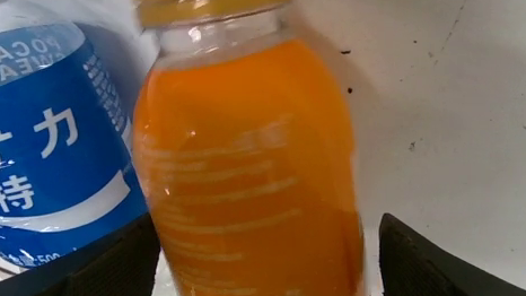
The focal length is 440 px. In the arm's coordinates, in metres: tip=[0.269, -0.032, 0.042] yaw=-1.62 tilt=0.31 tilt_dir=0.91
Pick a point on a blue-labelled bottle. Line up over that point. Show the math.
Blue-labelled bottle: pixel (29, 125)
Where the gripper would land: (268, 222)
Offset right in the picture: about -0.066 m
Offset up in the picture: about 0.038 m
Picture right, in the arm's axes = (cos(yaw), sin(yaw)) = (cos(-1.62), sin(-1.62)) = (-0.049, -0.999)
Picture up, in the arm's axes = (-sin(yaw), cos(yaw)) = (0.999, -0.049)
Move = offset right * picture right + offset up * picture up = -0.066 * (-0.049, -0.999) + 0.038 * (0.999, -0.049) = (0.041, 0.064) m
Target = tip + move = (0.269, -0.032) + (0.041, 0.064) = (0.310, 0.032) m
Distance to move = sqrt(0.041^2 + 0.064^2) = 0.076 m
Lined up already (within 0.02 m)? 0.076 >= 0.02, so no
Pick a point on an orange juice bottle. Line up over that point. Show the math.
Orange juice bottle: pixel (245, 144)
Where the gripper would land: (268, 222)
Offset right in the picture: about 0.003 m
Offset up in the picture: about 0.050 m
Picture right, in the arm's axes = (cos(yaw), sin(yaw)) = (cos(-1.62), sin(-1.62)) = (-0.049, -0.999)
Picture up, in the arm's axes = (-sin(yaw), cos(yaw)) = (0.999, -0.049)
Move = offset right * picture right + offset up * picture up = 0.003 * (-0.049, -0.999) + 0.050 * (0.999, -0.049) = (0.050, -0.005) m
Target = tip + move = (0.269, -0.032) + (0.050, -0.005) = (0.319, -0.037) m
Distance to move = sqrt(0.050^2 + (-0.005)^2) = 0.050 m
Lined up already (within 0.02 m)? 0.050 >= 0.02, so no
